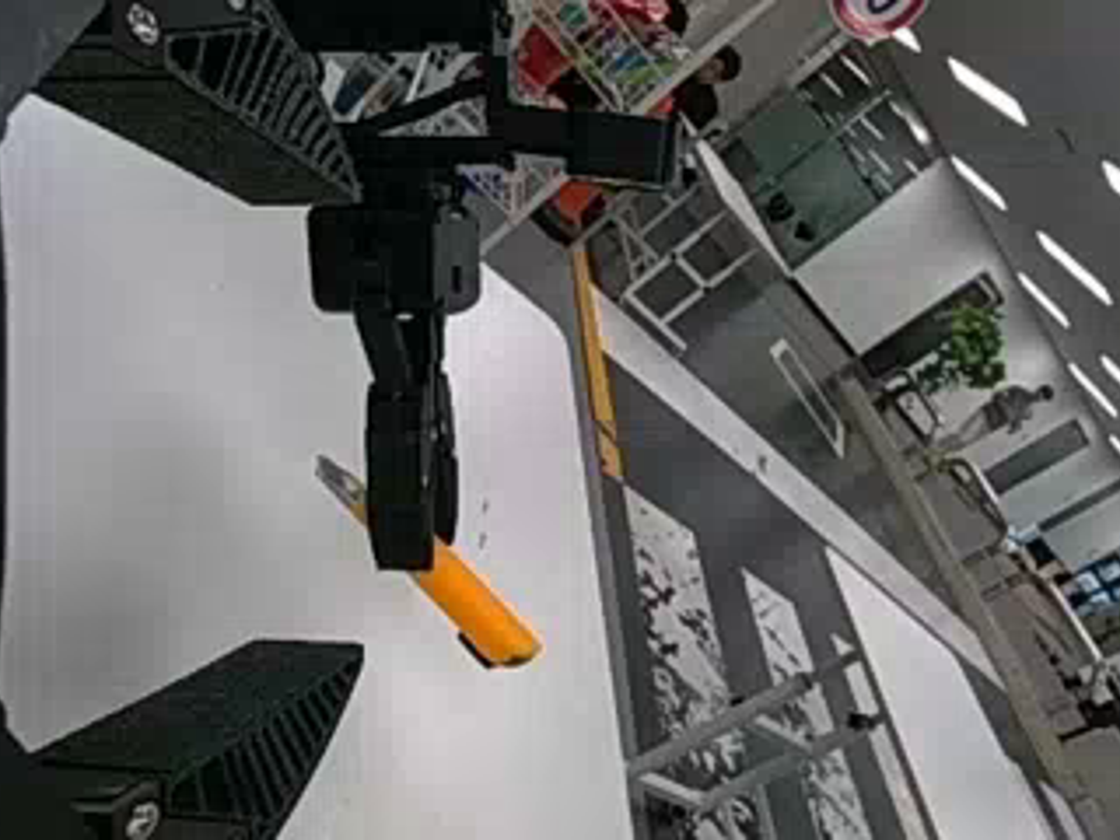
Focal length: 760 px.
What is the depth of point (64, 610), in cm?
33.4
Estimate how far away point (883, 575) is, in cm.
482.1
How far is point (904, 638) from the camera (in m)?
1.45
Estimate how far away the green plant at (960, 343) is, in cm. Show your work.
True size: about 80.8 cm
Edges: (960, 306), (960, 386)
Size in pixels = 386 - 306 = 80 px
Depth = focal length * true size / size in pixels = 760 * 80.8 / 80 = 767.6 cm
